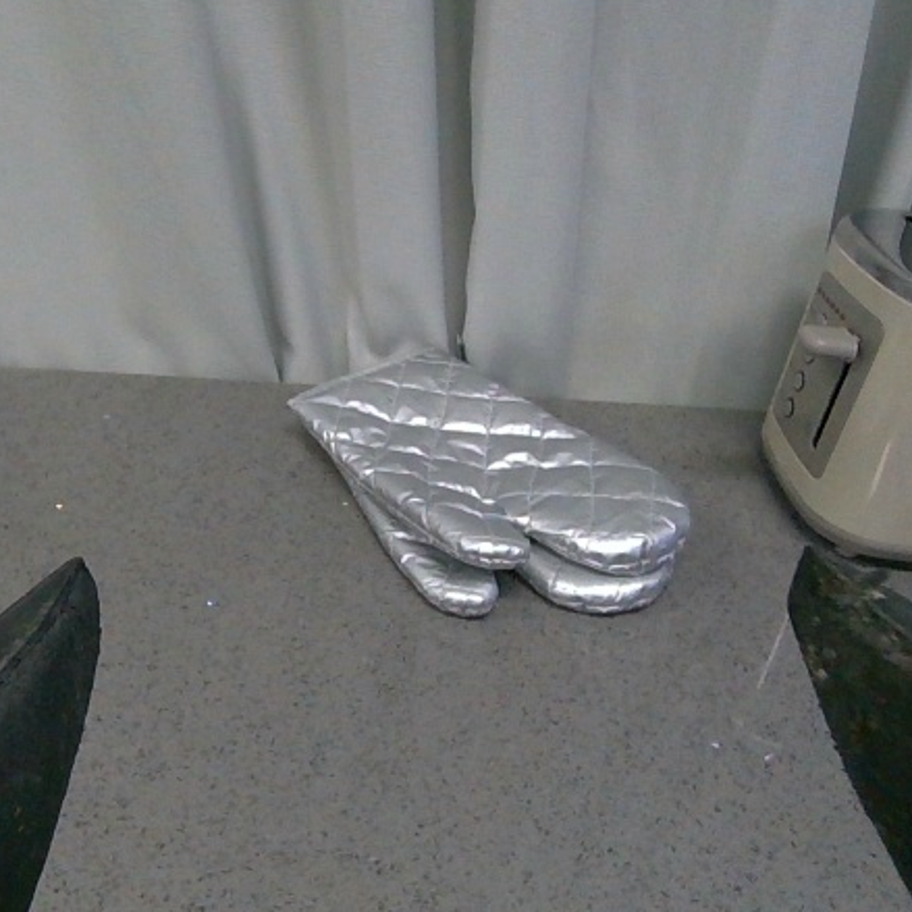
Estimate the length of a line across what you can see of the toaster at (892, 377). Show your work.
Real span ~ 22.3 cm
Opposite edges: (892, 212), (892, 557)
Apparent span = 557 - 212 = 345 px
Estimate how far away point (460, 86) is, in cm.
58.0
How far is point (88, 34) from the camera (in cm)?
56.7
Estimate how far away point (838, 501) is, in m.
0.519
